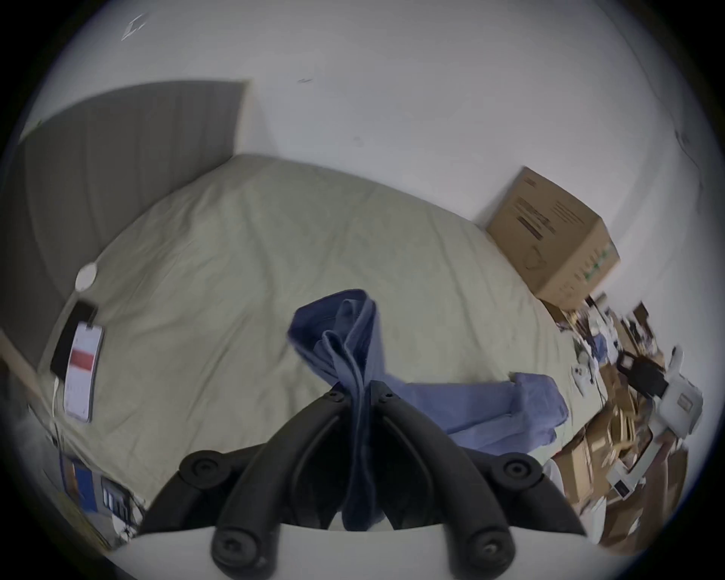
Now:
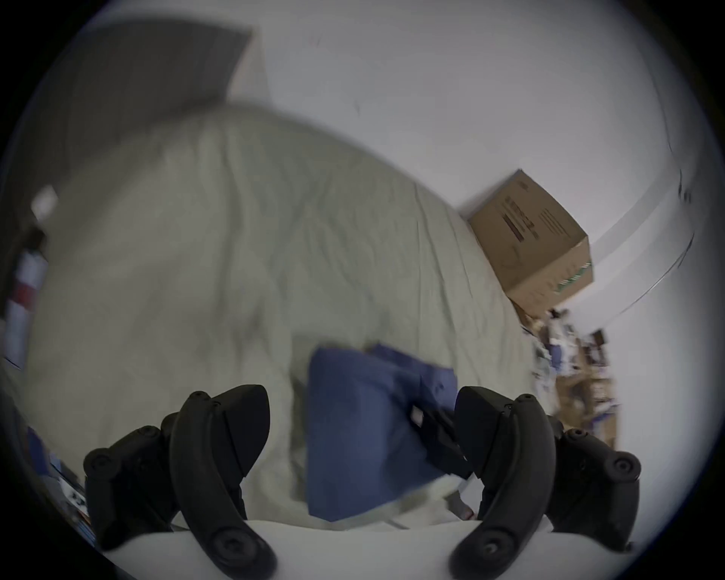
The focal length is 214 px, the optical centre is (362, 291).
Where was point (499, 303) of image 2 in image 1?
[529, 307]
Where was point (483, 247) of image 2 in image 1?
[505, 253]
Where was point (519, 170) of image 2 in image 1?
[524, 167]
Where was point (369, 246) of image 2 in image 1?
[390, 284]
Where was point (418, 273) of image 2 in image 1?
[440, 299]
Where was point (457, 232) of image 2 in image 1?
[476, 245]
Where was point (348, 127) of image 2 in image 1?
[353, 165]
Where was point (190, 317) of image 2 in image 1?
[245, 371]
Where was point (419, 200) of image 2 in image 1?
[434, 223]
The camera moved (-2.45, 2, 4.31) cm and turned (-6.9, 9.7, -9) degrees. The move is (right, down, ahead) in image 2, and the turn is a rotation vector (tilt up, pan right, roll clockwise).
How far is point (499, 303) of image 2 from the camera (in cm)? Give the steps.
Same point in image 1: (529, 307)
Lens distortion: too large to triangulate
Depth ≈ 72.6 cm
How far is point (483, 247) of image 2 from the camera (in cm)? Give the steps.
Same point in image 1: (505, 253)
Lens distortion: too large to triangulate
Depth ≈ 106.0 cm
